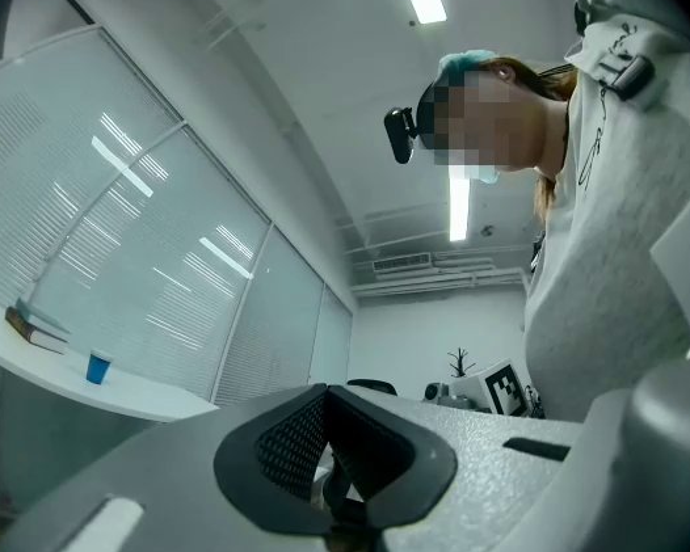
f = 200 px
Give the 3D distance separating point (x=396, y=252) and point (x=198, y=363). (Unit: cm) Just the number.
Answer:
322.9
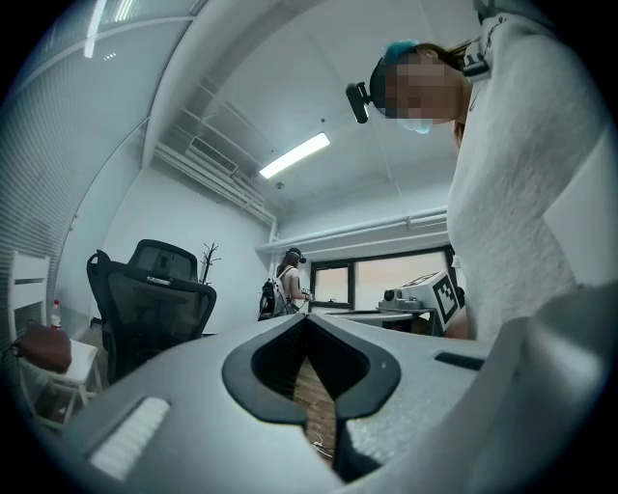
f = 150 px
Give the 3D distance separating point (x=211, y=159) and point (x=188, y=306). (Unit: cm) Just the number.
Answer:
247.9
